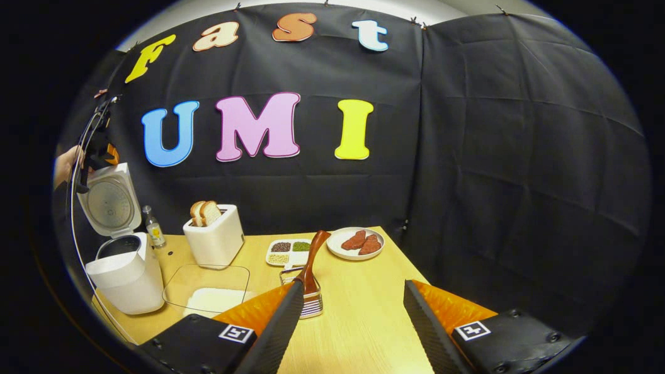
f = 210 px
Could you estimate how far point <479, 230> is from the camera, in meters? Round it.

Maybe 0.65 m.

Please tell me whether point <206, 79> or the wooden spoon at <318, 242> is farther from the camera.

Point <206, 79> is deeper.

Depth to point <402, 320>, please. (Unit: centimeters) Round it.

Point <402, 320> sits about 33 cm away.

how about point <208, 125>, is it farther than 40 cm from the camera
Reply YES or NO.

YES

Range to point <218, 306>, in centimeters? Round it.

I'd estimate 35 cm.

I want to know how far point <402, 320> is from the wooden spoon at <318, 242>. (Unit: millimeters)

Best guess: 275 mm.

